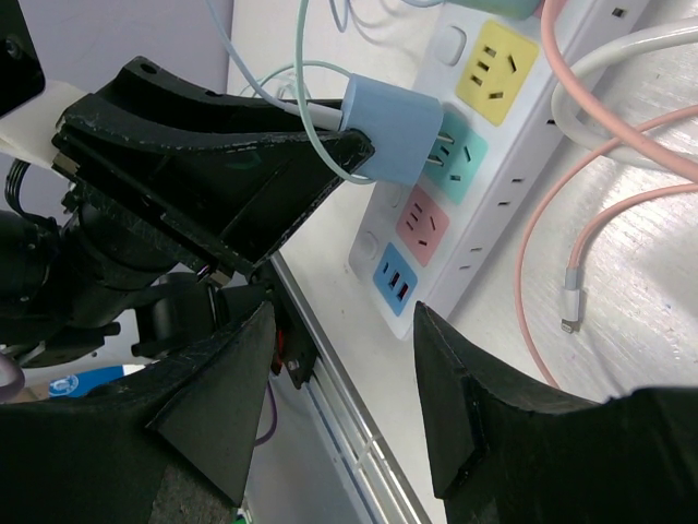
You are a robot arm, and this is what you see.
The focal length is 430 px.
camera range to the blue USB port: 10 inches
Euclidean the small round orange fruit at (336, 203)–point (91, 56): small round orange fruit not found
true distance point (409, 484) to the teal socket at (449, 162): 10 inches
